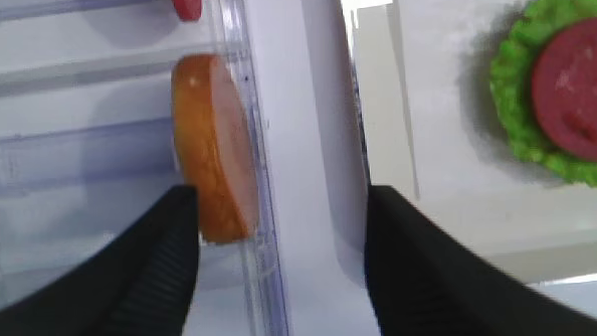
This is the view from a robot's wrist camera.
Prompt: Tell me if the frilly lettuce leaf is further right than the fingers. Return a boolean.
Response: True

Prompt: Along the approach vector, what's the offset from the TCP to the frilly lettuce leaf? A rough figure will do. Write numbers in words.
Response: Seven inches

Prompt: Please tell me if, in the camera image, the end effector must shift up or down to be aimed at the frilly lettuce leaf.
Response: Up

